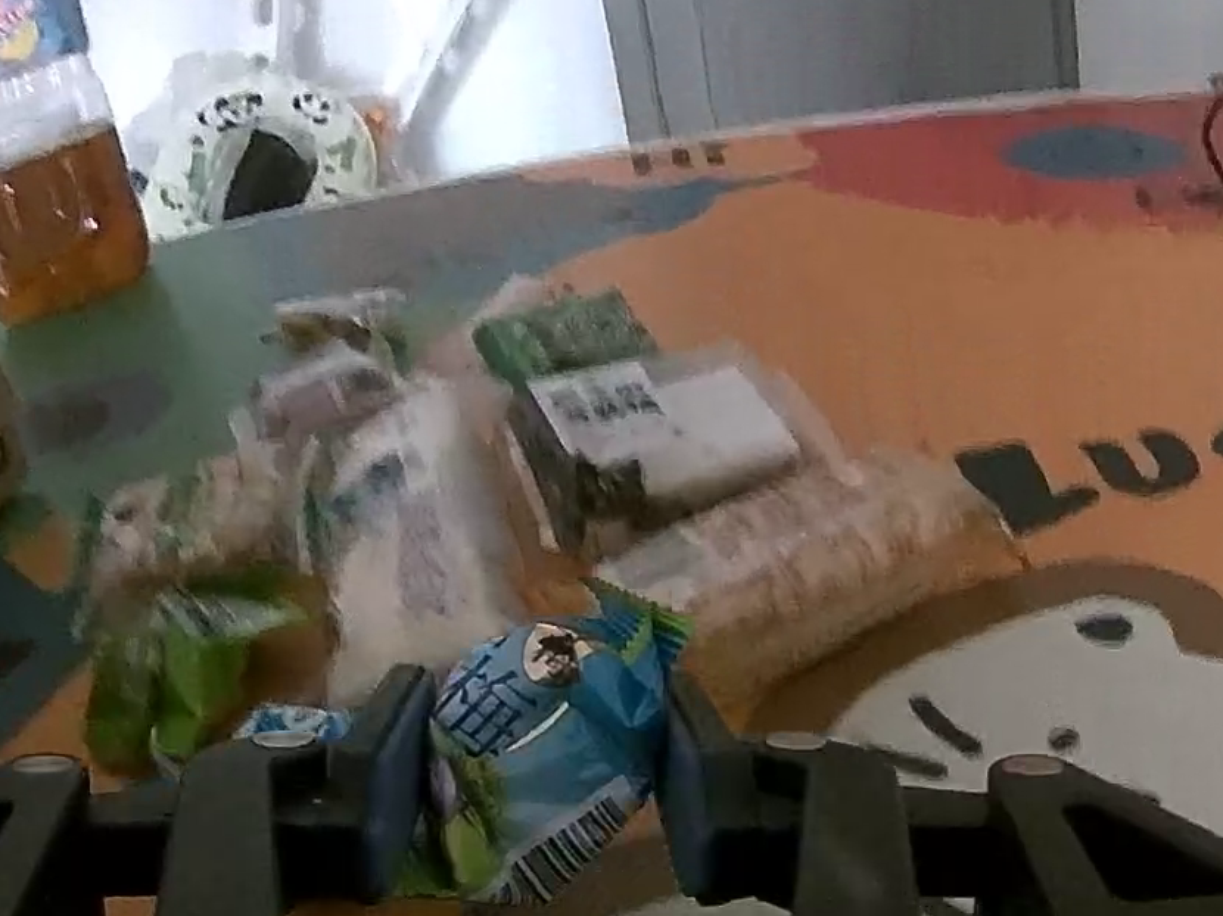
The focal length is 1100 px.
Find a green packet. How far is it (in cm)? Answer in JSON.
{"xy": [584, 332], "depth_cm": 31.9}
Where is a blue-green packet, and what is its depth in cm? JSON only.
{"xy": [544, 750], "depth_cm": 12.1}
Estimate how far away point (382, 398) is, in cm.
33.9
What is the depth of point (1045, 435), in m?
0.275
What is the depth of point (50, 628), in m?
0.289
